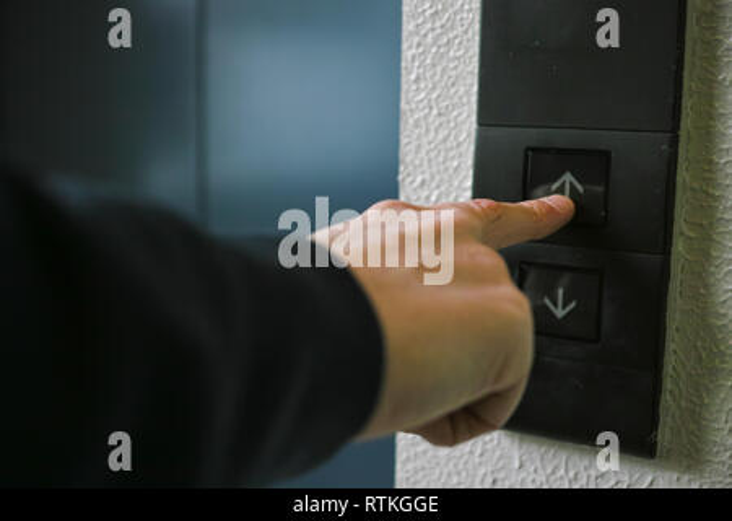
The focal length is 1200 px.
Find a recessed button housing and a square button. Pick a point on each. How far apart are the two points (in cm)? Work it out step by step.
Recessed button housing: at (570, 179), depth: about 53.1 cm
Square button: at (563, 300), depth: about 54.1 cm
Gap in the image plane: about 5.4 cm
Depth gap = 54.1 - 53.1 = 1.0 cm
Distance = sqrt(gap in the image plane^2 + depth gap^2) = sqrt(5.4^2 + 1.0^2) = 5.5 cm
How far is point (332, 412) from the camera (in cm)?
36.3
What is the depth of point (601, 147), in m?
0.525
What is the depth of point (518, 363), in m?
0.423
